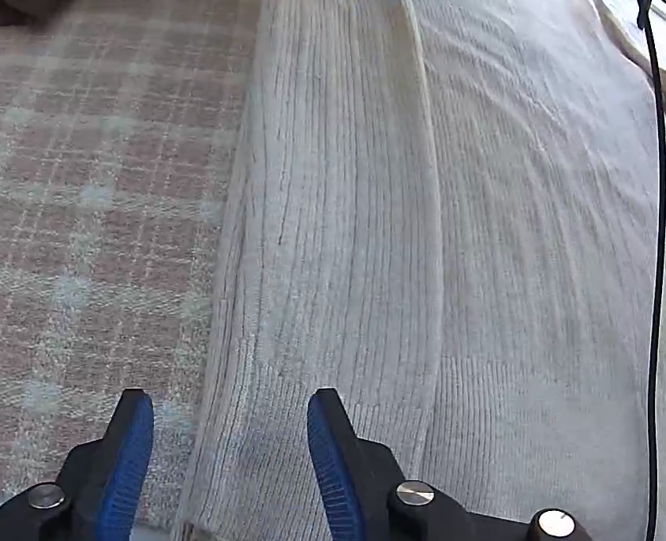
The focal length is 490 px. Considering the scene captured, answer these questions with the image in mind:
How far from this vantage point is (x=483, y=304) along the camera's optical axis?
0.190 meters

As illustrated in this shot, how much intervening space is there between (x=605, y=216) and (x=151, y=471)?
257mm

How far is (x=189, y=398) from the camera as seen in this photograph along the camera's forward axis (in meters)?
0.146

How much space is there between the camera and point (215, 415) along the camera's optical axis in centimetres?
13.8

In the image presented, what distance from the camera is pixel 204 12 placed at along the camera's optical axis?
234mm

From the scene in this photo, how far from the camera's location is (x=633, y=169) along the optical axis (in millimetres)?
284

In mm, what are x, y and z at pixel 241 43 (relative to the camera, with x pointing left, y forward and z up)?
(43, 229, 117)

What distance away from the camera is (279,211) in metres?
0.176

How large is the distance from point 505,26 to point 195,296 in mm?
303

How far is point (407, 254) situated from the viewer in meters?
0.185

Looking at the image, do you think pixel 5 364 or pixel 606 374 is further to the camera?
pixel 606 374

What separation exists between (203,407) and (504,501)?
0.366 ft

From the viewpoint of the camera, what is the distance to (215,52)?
0.220 meters

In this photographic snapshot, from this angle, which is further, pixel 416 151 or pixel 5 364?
pixel 416 151

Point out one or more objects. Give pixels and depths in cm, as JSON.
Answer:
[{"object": "cream sweater", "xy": [460, 180], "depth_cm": 21.9}]

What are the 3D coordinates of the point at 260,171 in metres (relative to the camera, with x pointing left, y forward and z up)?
(0.027, 0.182, 0.038)

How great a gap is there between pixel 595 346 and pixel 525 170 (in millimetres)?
94

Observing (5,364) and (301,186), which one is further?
(301,186)
